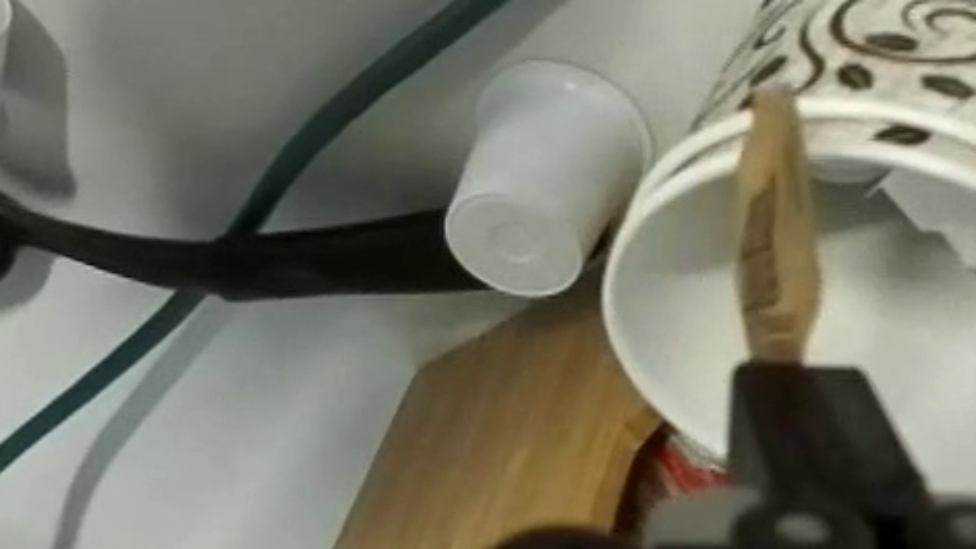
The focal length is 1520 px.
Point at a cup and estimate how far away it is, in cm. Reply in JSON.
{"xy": [560, 131], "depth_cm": 37.6}
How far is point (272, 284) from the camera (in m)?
0.437
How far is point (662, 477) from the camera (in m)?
0.387
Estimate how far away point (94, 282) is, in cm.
50.9
